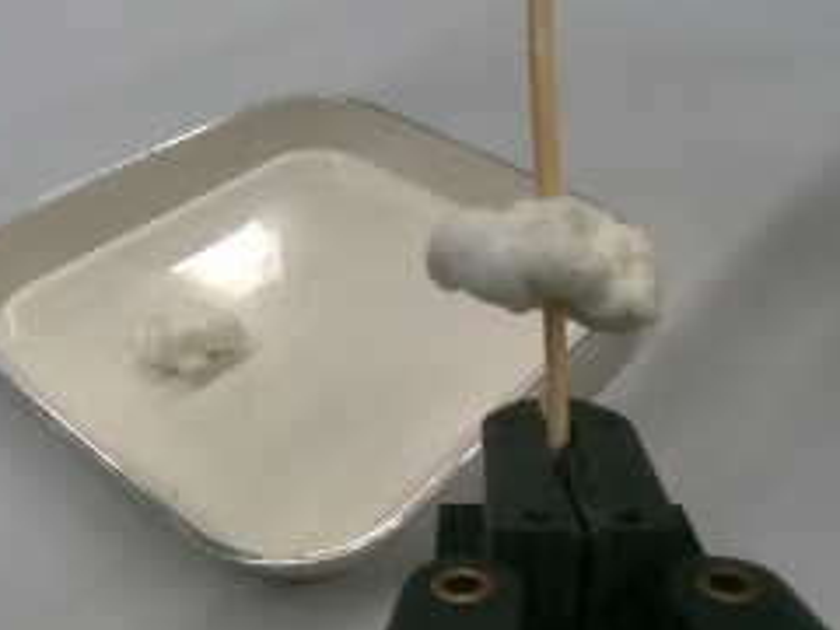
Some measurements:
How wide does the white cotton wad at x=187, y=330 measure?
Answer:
0.023 m
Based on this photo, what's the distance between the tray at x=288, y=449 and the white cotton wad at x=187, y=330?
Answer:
0.039 m
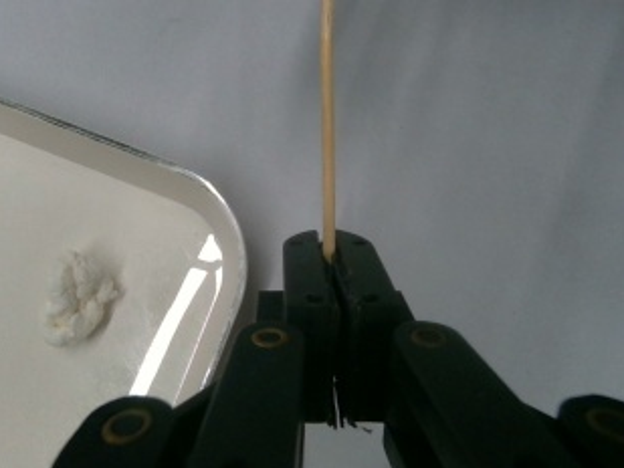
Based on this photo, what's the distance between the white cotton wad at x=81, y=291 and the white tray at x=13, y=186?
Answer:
0.046 m
